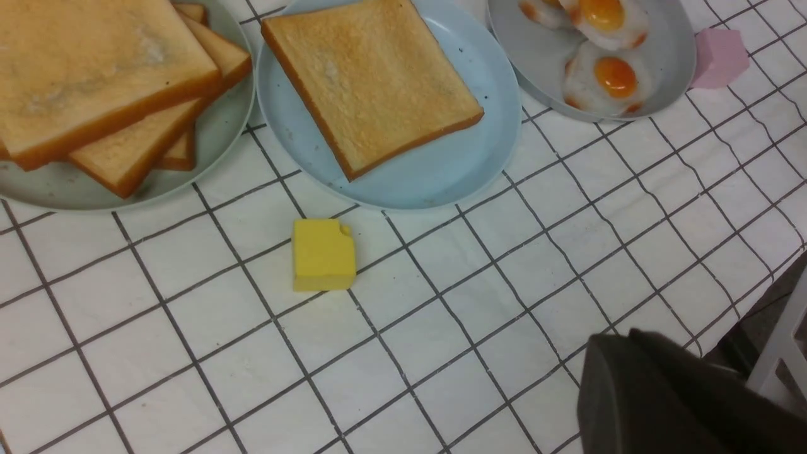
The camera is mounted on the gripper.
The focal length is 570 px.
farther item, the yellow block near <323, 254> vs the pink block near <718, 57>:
pink block
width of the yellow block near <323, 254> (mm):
36
